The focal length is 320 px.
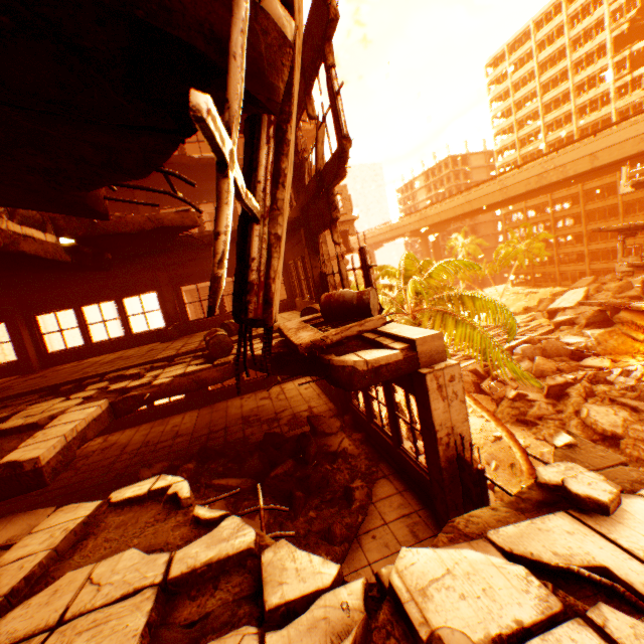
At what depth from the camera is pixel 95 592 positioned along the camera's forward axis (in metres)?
1.97

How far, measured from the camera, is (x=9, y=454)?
3773mm

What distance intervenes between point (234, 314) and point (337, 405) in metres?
9.19

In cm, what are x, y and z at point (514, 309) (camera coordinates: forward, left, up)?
(5378, -3218, 210)

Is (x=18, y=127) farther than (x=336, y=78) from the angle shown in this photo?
No

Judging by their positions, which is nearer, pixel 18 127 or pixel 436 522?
pixel 18 127

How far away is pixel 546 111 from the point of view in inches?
2208

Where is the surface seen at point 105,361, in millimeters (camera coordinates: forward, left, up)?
(10039, 6761, -1239)

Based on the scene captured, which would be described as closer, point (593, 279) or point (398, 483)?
point (398, 483)

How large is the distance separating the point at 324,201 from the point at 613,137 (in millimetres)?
40497

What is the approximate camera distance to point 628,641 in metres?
1.02

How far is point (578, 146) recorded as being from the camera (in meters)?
34.6

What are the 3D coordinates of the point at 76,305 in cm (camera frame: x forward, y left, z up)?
(1188, 904, 61)

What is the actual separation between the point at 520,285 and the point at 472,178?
28371 mm

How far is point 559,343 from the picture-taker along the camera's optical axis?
25500mm

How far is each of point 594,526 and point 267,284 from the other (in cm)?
216

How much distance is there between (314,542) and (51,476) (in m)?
3.63

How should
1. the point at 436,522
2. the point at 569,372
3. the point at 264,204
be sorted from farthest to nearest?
1. the point at 569,372
2. the point at 436,522
3. the point at 264,204

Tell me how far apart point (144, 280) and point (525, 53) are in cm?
7026

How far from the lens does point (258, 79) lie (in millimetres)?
1114

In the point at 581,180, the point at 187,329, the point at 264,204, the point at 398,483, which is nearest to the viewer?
the point at 264,204

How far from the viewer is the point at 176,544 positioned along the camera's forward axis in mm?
2426

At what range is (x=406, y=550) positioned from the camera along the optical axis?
59.1 inches
